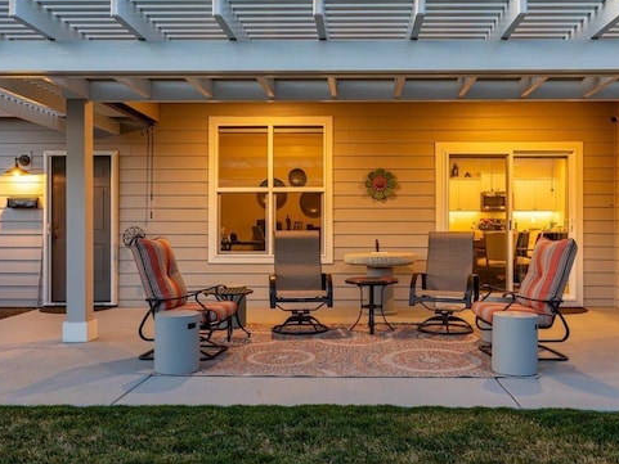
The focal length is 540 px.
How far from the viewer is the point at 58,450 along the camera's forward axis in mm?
2803

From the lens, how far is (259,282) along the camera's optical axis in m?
7.33

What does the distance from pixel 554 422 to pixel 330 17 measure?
2973mm

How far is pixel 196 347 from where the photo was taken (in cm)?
429

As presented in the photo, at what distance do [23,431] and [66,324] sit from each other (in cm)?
257

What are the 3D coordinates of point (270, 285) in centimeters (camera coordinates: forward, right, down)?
(563, -39, 56)

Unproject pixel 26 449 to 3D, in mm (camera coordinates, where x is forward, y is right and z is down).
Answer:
(2829, -1417, 1092)

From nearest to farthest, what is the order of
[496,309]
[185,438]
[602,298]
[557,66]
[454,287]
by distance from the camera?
1. [185,438]
2. [557,66]
3. [496,309]
4. [454,287]
5. [602,298]

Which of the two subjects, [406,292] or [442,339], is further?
[406,292]

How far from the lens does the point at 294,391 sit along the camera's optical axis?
3.70 meters

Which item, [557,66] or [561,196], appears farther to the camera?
[561,196]

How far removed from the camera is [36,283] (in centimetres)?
778

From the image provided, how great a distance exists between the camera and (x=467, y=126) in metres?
7.18

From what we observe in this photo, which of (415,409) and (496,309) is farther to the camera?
(496,309)

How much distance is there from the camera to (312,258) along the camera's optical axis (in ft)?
20.1

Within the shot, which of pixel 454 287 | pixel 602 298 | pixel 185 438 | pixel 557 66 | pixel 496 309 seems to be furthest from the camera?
pixel 602 298

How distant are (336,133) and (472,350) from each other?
363 cm

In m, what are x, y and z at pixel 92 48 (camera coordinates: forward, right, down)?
(3.94, -1.54, -1.31)

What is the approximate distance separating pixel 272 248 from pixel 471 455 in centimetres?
504

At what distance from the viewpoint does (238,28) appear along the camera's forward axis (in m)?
3.87

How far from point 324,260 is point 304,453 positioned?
15.2ft

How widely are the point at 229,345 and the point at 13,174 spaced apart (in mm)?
4619

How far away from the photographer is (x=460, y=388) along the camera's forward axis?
3681 millimetres
